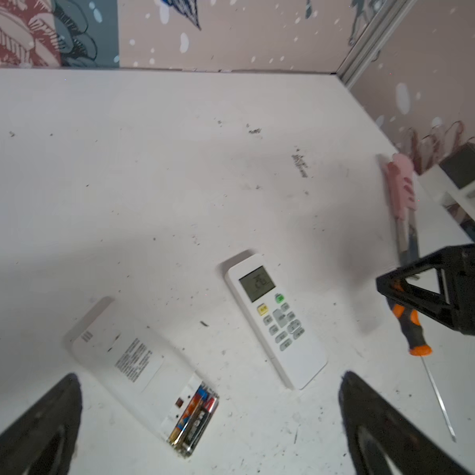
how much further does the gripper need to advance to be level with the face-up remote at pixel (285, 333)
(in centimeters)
14.0 centimeters
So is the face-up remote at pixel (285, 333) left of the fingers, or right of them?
right
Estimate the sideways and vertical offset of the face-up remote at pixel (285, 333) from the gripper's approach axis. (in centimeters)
right 8.2 centimeters, down 12.4 centimeters
